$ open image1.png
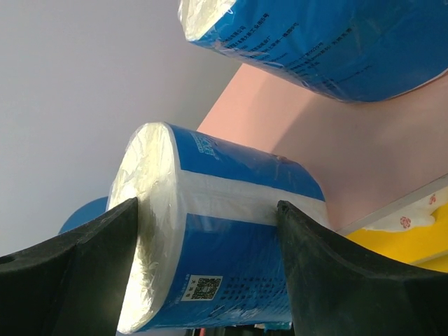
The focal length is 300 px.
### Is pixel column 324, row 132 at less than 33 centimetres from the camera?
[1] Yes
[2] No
1

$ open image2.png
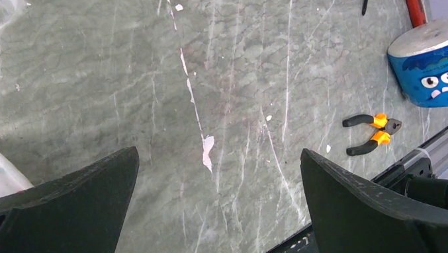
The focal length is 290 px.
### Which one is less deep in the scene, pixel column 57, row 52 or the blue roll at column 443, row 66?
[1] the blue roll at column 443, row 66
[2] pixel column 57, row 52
2

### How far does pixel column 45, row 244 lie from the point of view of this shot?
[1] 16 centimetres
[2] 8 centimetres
2

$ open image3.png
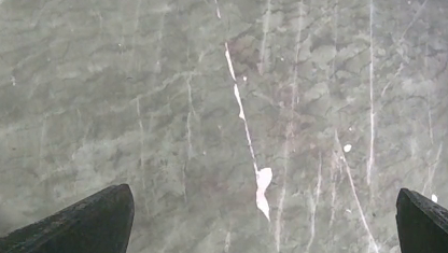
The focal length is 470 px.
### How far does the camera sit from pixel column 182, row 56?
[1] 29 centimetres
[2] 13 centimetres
1

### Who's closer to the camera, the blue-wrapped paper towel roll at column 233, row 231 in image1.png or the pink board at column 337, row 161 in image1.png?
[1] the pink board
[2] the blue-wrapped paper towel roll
2

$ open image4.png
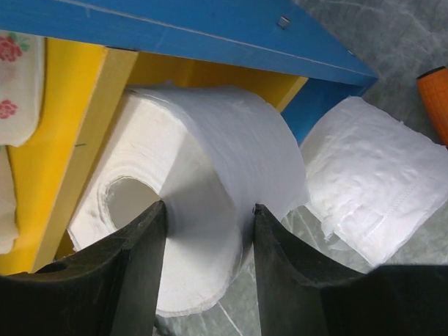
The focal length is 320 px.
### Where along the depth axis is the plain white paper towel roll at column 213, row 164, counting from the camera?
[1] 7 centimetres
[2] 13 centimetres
2

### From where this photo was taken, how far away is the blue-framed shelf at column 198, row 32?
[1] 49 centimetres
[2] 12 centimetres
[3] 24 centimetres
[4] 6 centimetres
2

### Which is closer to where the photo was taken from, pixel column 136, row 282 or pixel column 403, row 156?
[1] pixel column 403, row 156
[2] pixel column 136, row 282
2

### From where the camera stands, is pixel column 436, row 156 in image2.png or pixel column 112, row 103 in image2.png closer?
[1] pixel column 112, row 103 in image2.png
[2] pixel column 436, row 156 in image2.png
1

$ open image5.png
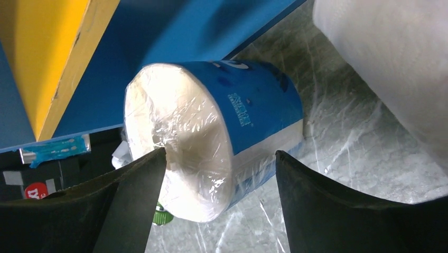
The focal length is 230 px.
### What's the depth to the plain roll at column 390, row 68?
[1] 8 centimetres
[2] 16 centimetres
1

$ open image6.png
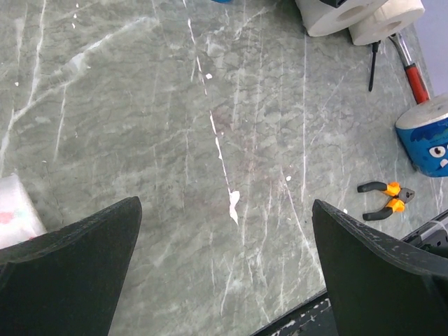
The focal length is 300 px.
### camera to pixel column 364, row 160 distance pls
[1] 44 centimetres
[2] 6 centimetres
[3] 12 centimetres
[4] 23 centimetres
1

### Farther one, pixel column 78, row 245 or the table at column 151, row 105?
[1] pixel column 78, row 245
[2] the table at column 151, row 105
2

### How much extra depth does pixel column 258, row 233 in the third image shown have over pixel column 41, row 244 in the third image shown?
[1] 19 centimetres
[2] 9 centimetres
1

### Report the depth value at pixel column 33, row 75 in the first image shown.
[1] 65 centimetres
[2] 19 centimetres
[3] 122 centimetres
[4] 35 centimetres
4

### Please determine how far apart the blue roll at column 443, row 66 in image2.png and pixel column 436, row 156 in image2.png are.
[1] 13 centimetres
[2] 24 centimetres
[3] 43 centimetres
2

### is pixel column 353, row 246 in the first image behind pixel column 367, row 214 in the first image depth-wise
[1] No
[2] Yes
1

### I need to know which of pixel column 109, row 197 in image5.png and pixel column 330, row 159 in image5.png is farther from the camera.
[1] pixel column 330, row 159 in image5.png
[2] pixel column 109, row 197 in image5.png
1

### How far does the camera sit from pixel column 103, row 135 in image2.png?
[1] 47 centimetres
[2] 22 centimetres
2

